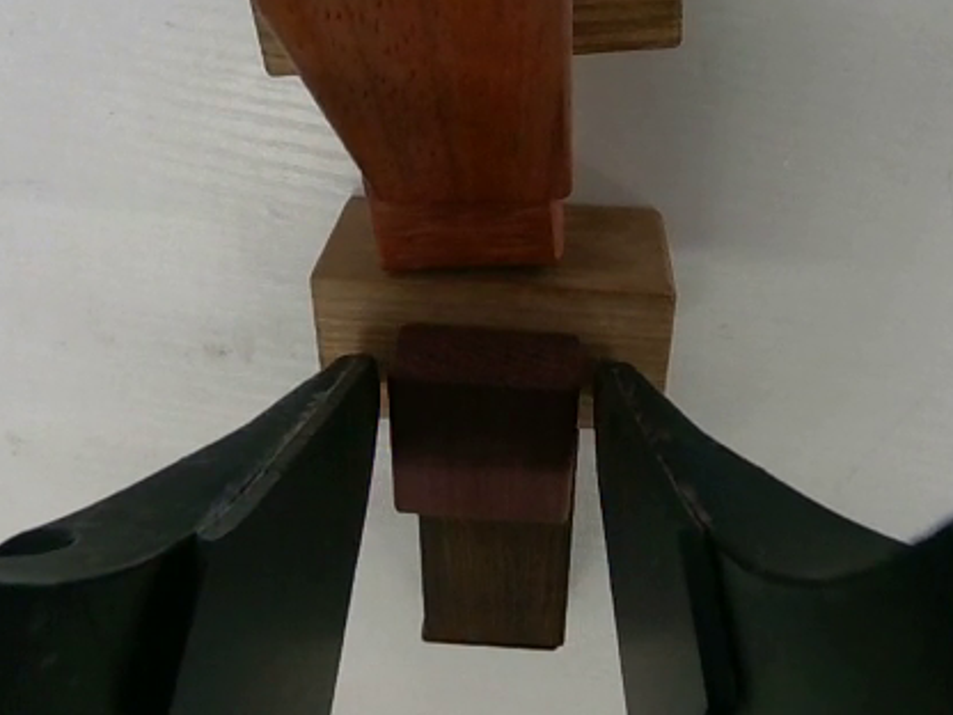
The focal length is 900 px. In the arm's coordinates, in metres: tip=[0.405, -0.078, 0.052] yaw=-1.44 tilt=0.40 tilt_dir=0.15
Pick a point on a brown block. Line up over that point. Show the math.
Brown block: pixel (605, 296)
Going straight down, the gripper lands at: (485, 377)
Gap right in the picture ≈ 0.019 m
Gap up in the picture ≈ 0.016 m
Picture right, in the arm's axes = (cos(yaw), sin(yaw)) = (cos(-1.44), sin(-1.44)) = (0.130, -0.991)
Picture up, in the arm's axes = (-sin(yaw), cos(yaw)) = (0.991, 0.130)
Move = gap right × picture right + gap up × picture up = 0.019 × (0.130, -0.991) + 0.016 × (0.991, 0.130) = (0.018, -0.017) m
New position = tip + move = (0.405, -0.078) + (0.018, -0.017) = (0.423, -0.095) m
Distance to move = √(0.018² + (-0.017)²) = 0.025 m
Lined up before the move (within 0.02 m)? 0.025 ≥ 0.02, so no
